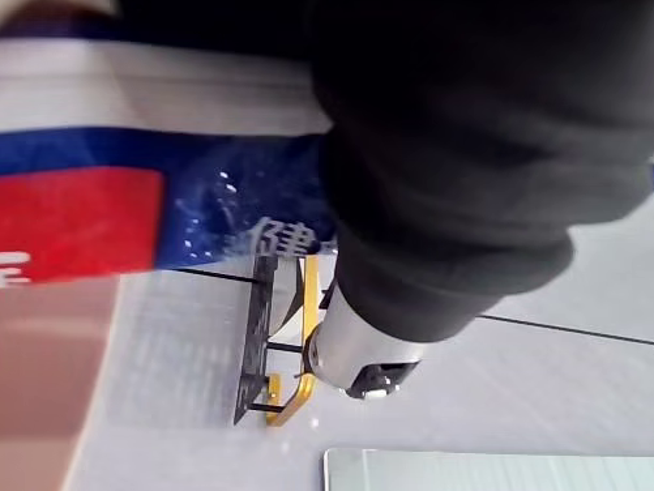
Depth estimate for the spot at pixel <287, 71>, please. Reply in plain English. The depth is 10.3 centimetres.
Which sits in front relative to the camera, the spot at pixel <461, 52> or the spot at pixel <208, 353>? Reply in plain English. the spot at pixel <461, 52>
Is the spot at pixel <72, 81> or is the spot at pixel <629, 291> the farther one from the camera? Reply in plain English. The spot at pixel <629, 291>, I'd say.
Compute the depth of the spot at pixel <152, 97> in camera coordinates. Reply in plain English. The spot at pixel <152, 97> sits about 10.1 centimetres away.
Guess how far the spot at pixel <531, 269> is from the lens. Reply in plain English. I'd say 8.7 centimetres.
